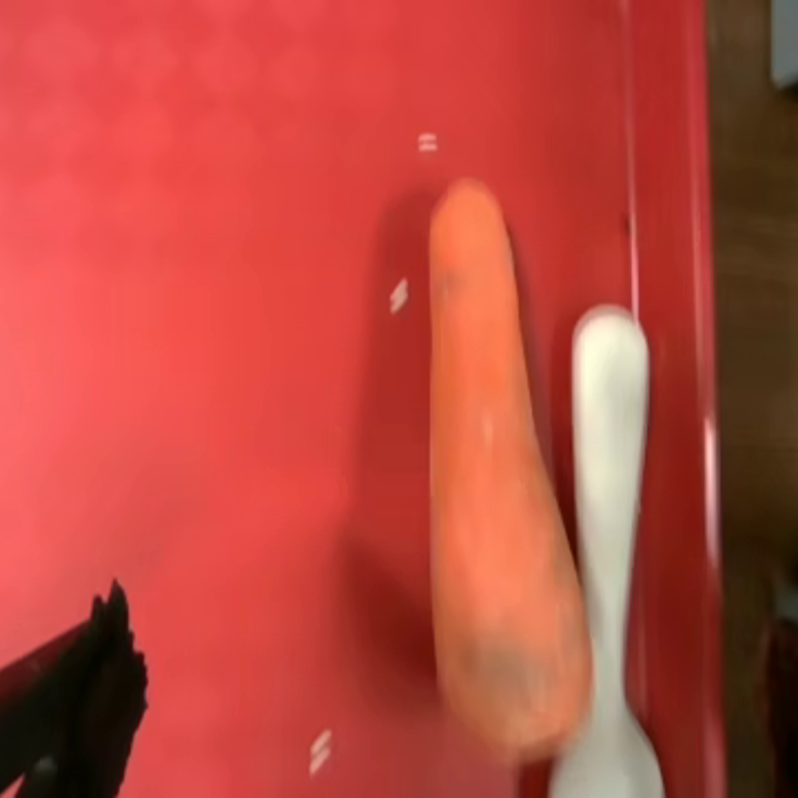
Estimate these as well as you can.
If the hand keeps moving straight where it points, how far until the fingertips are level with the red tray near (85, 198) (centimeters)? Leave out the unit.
9.3
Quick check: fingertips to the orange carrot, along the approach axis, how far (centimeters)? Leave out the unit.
4.7
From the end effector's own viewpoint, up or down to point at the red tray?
up
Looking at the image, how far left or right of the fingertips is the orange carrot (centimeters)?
1.4 to the right
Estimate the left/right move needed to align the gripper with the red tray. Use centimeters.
8.1 to the left
